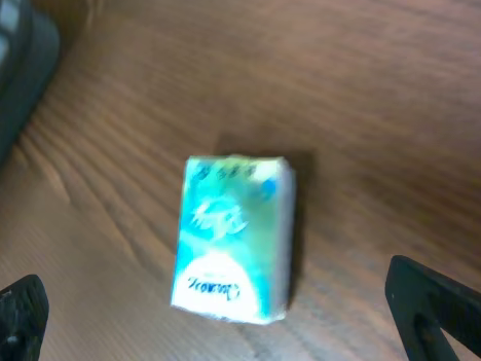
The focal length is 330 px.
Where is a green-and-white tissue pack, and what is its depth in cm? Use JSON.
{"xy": [231, 275], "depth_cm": 15.0}
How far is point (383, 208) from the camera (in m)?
0.16
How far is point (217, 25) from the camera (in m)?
0.22
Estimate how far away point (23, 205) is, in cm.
26.7
